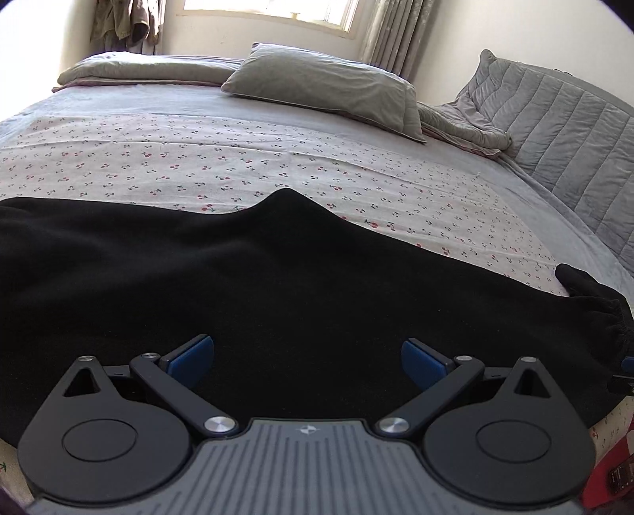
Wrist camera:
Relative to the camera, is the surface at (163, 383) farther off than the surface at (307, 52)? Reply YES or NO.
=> NO
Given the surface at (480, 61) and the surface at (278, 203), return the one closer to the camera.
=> the surface at (278, 203)
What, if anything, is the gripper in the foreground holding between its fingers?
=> The gripper is not holding anything between its fingers.
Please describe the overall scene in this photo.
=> The photo shows a bed in a bright room, with a black garment or cloth spread across a floral-patterned sheet. A grey pillow and quilted grey bedding lie farther back, near a window with a curtain. Dark gripper parts with blue pads are visible in the foreground.
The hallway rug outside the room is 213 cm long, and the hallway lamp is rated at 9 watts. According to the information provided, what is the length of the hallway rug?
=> The hallway rug is 213 cm long.
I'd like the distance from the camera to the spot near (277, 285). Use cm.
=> approximately 22.6 centimeters
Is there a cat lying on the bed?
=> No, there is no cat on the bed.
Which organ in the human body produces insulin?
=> The pancreas
